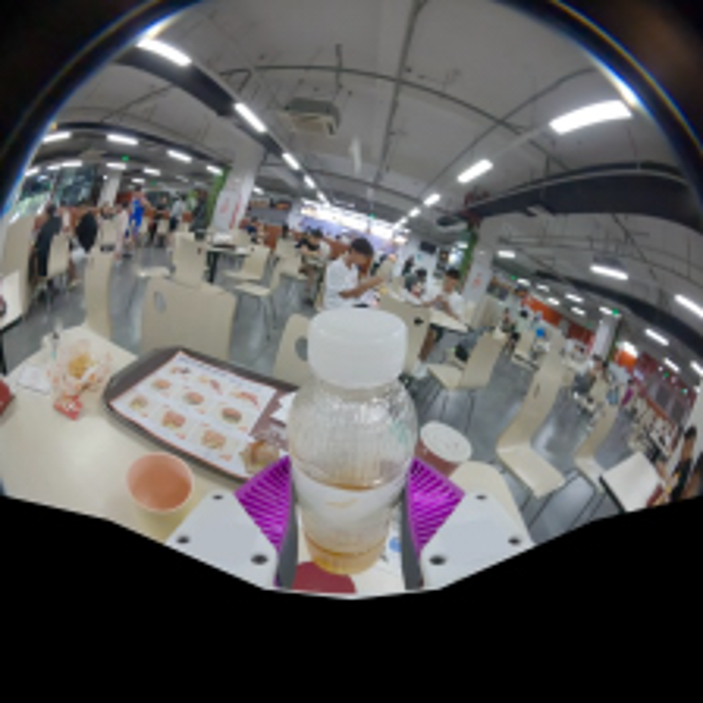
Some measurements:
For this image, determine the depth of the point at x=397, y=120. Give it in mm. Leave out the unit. 3378
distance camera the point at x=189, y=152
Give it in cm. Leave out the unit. 467.9
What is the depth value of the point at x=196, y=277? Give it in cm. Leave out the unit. 193.9
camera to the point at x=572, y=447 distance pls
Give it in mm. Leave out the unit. 2543
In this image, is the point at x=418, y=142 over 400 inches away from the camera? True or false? False.
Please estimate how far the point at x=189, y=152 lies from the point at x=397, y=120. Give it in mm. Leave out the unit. 5343
